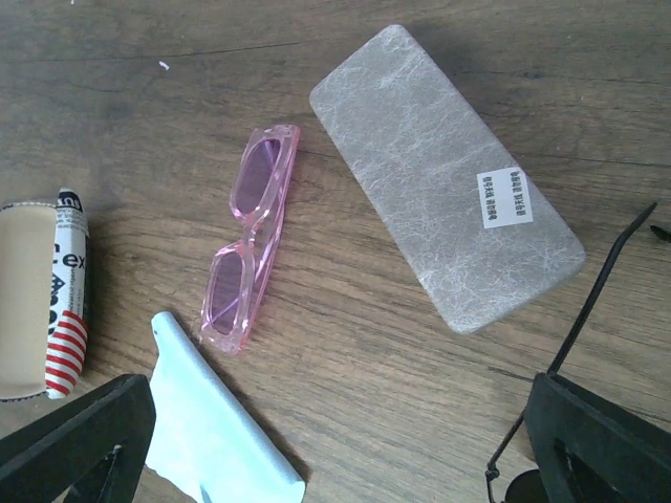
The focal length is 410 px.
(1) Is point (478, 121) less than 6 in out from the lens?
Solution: No
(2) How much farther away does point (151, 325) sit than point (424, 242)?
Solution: by 4.5 in
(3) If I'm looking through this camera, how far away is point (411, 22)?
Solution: 10.0 in from the camera.
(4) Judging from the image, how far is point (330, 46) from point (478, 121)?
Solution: Roughly 5.4 in in a straight line.
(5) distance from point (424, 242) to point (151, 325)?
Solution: Estimated: 8.7 in.
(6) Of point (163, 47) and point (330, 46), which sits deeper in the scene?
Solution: Point (163, 47) is further.
